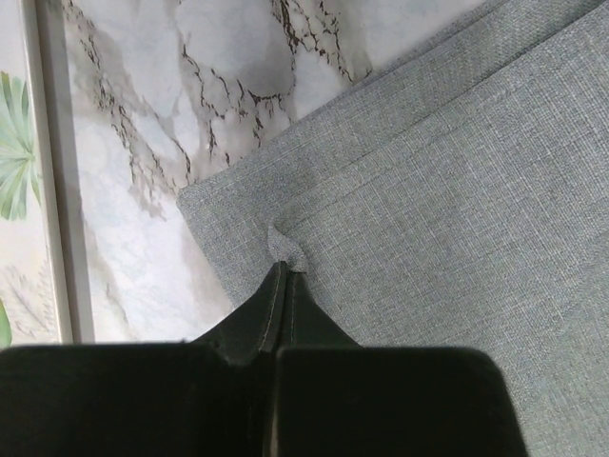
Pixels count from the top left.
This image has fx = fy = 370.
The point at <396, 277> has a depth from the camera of 16.5 cm.
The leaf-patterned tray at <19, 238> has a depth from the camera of 19.1 cm.
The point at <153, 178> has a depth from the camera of 18.2 cm.
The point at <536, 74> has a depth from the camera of 14.0 cm.
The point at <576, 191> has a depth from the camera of 14.4 cm.
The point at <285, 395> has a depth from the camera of 3.1 cm.
